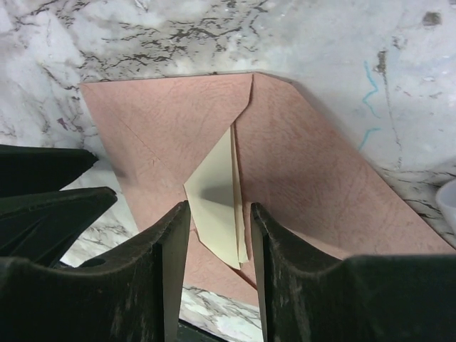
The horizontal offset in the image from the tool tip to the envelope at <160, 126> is 3 cm to the left.
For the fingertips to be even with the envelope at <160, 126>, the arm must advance 3 cm.
